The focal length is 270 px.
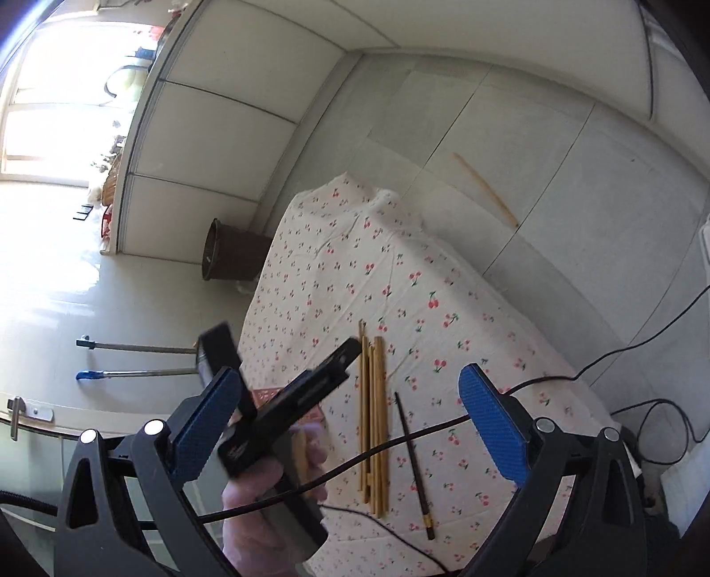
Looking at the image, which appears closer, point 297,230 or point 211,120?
point 297,230

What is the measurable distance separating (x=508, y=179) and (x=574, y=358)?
14.10 inches

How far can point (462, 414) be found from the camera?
9.04 inches

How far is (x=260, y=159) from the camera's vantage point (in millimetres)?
1029

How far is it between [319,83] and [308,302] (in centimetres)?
100.3

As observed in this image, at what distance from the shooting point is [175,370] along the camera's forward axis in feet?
2.206

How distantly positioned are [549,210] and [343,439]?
51.7 centimetres

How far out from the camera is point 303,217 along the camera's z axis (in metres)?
0.473

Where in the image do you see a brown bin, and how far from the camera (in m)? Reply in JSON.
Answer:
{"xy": [231, 253], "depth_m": 0.985}

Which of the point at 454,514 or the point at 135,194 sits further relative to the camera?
the point at 135,194

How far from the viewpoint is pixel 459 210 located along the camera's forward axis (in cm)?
53.3

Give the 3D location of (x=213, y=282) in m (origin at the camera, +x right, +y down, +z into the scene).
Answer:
(-0.654, -0.054, 1.195)

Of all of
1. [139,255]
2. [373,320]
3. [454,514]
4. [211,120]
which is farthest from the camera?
[139,255]

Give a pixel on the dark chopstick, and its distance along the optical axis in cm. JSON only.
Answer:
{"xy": [413, 461], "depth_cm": 25.9}

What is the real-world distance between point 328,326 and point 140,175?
3.450ft

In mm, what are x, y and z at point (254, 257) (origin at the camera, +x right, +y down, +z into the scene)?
(-389, -146, 1065)

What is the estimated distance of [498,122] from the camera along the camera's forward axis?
0.453m

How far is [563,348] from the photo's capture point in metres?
0.351

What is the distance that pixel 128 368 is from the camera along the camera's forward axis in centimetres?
65.2
